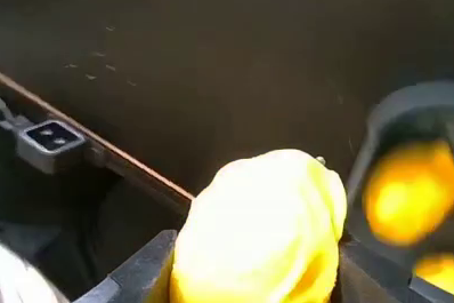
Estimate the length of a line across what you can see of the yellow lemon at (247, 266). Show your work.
Physical size ~ 3.9 cm
Edge pixels: (173, 255), (335, 280)
Apparent size = sqrt((335 - 173)**2 + (280 - 255)**2) = 164 px
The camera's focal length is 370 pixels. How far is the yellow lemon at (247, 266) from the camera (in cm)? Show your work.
Depth = focal length * physical size / apparent size = 370 * 3.9 / 164 = 8.8 cm
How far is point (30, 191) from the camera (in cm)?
54.5
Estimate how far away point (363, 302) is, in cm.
7.7
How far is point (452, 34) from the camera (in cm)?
21.8
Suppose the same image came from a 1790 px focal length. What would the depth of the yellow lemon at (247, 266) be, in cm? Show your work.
Depth = focal length * physical size / apparent size = 1790 * 3.9 / 164 = 42.6 cm
